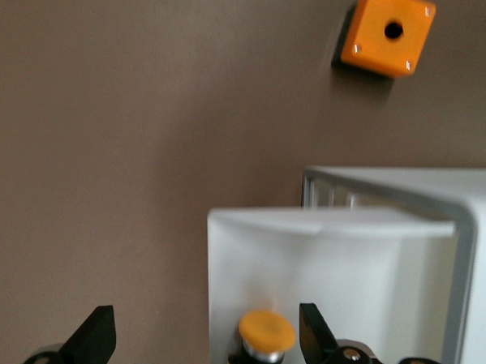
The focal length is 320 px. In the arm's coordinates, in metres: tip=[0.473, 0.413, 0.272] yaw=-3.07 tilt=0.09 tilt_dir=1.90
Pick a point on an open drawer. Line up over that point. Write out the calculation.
Open drawer: pixel (324, 276)
Spot straight below the gripper: (209, 267)
Error right in the picture ~ 0.081 m
Error up in the picture ~ -0.011 m
Picture right, in the arm's axes = (cos(yaw), sin(yaw)) = (cos(-3.07), sin(-3.07)) = (-0.997, -0.072)
Picture up, in the arm's axes = (-sin(yaw), cos(yaw)) = (0.072, -0.997)
Move = error right * picture right + error up * picture up = 0.081 * (-0.997, -0.072) + (-0.011) * (0.072, -0.997) = (-0.082, 0.005) m
New position = tip + move = (0.473, 0.413) + (-0.082, 0.005) = (0.391, 0.418) m
Length of the move = sqrt((-0.082)**2 + 0.005**2) = 0.082 m
Lined up to begin with (within 0.02 m)? 0.082 >= 0.02, so no
